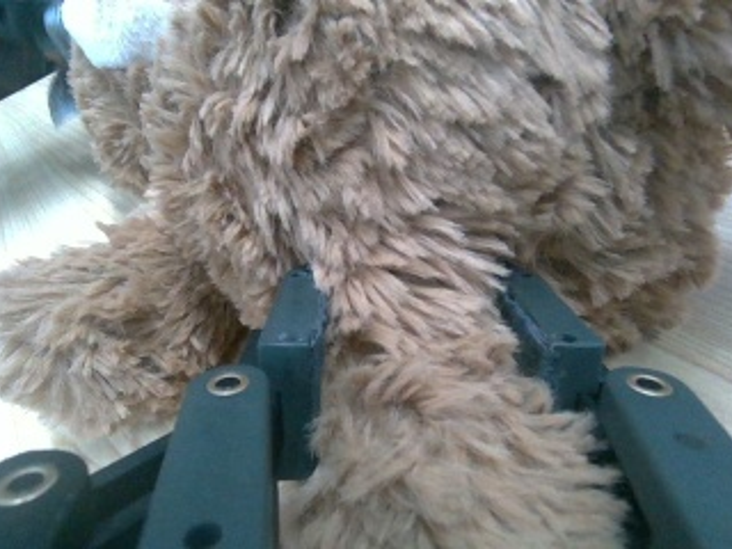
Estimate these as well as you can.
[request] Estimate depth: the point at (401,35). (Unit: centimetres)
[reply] Depth: 7.5 centimetres.
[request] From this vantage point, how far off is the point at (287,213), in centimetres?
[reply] Roughly 8.7 centimetres from the viewpoint.
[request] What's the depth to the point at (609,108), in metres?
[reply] 0.081 metres or so.
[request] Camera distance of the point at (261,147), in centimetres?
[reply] About 8.5 centimetres from the camera.
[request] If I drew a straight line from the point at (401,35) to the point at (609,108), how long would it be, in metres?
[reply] 0.036 metres or so.
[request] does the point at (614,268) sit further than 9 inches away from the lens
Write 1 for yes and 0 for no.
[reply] 0
